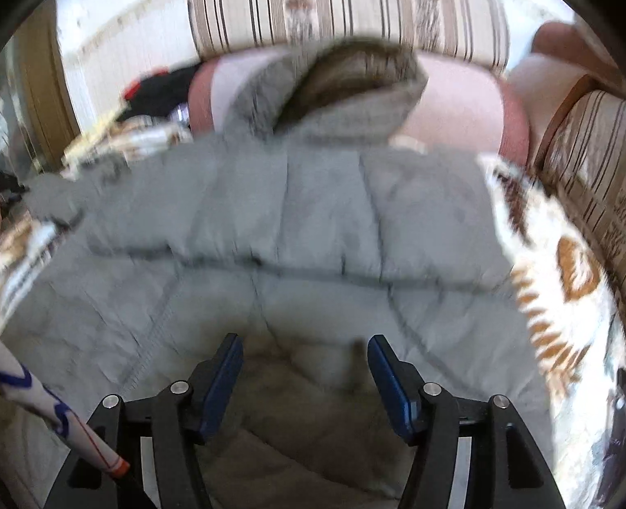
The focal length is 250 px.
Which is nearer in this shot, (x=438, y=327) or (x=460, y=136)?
(x=438, y=327)

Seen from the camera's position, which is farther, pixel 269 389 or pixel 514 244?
pixel 514 244

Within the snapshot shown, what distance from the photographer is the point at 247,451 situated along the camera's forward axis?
0.295 ft

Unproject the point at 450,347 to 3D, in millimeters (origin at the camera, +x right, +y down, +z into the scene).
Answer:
(80, 52, 123)

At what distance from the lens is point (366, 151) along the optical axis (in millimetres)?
262

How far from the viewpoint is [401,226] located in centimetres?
17.2

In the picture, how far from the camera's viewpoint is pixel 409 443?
5.6 cm

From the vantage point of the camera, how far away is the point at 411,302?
150 mm

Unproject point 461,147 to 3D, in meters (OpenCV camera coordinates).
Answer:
(0.298, -0.219, 0.411)

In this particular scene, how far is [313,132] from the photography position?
1.065 ft

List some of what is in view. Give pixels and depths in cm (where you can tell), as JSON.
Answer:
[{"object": "grey quilted hooded jacket", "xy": [292, 219], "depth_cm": 18.8}, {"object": "pink bolster", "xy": [464, 112], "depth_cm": 37.3}, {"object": "leaf-patterned blanket", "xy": [554, 285]}]

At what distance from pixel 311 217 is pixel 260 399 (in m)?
0.129

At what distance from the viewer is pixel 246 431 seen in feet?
0.322

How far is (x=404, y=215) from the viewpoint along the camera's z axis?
17.8 cm

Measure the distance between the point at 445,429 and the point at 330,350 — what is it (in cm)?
8.5

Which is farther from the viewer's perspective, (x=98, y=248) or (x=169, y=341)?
(x=98, y=248)

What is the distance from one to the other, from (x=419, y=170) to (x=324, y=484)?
0.819 feet

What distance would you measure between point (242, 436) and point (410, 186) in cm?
21.4
